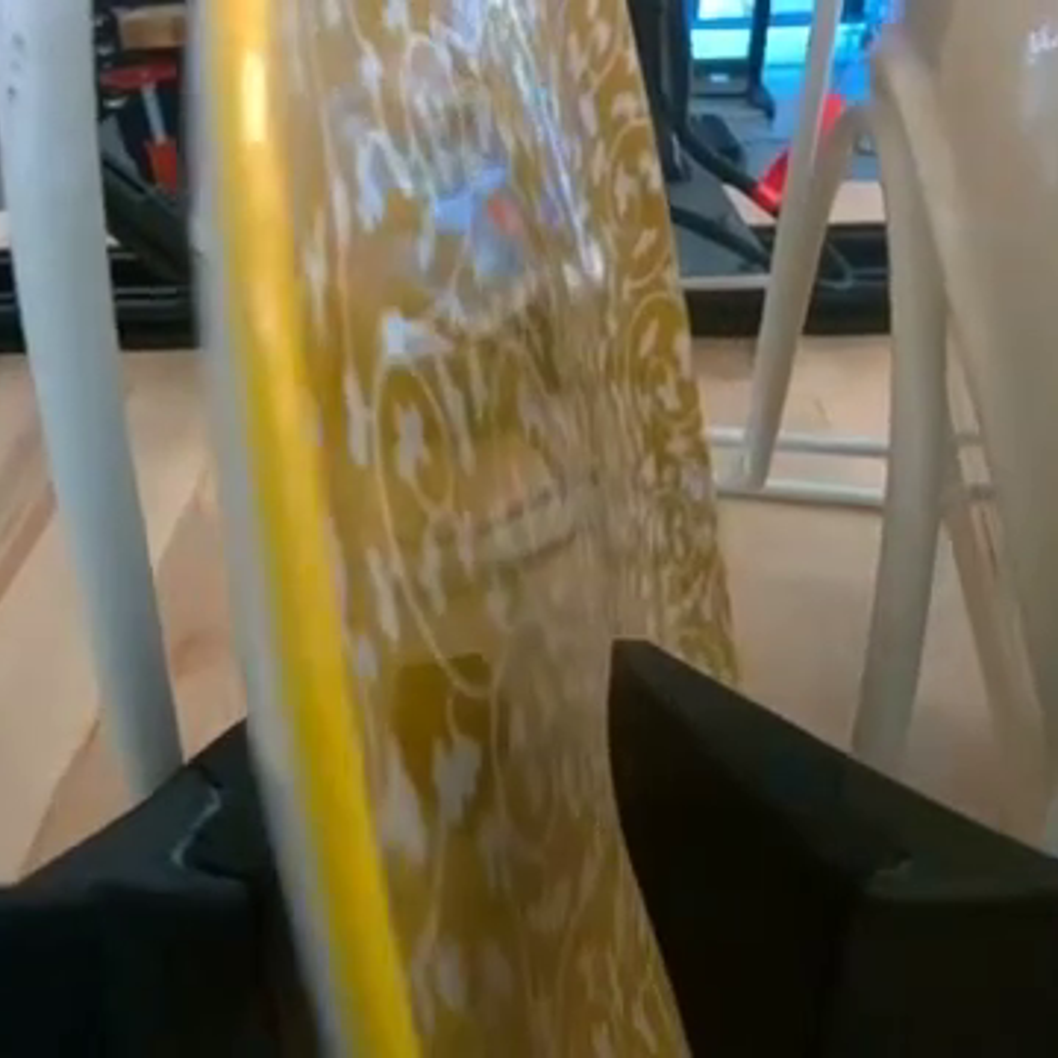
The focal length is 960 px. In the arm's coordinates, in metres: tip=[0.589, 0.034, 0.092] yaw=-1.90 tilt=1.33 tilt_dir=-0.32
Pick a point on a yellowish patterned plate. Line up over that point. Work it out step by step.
Yellowish patterned plate: pixel (495, 383)
Spot straight below the gripper: (522, 679)
Gap right in the picture ~ -0.001 m
Gap up in the picture ~ 0.013 m
Picture right, in the arm's axes = (cos(yaw), sin(yaw)) = (cos(-1.90), sin(-1.90)) = (-0.323, -0.946)
Picture up, in the arm's axes = (-sin(yaw), cos(yaw)) = (0.946, -0.323)
Move = gap right * picture right + gap up * picture up = -0.001 * (-0.323, -0.946) + 0.013 * (0.946, -0.323) = (0.013, -0.003) m
Target = tip + move = (0.589, 0.034) + (0.013, -0.003) = (0.602, 0.031) m
Length of the move = sqrt(0.013**2 + (-0.003)**2) = 0.013 m
Already lined up (within 0.02 m)? 0.013 < 0.02, so yes
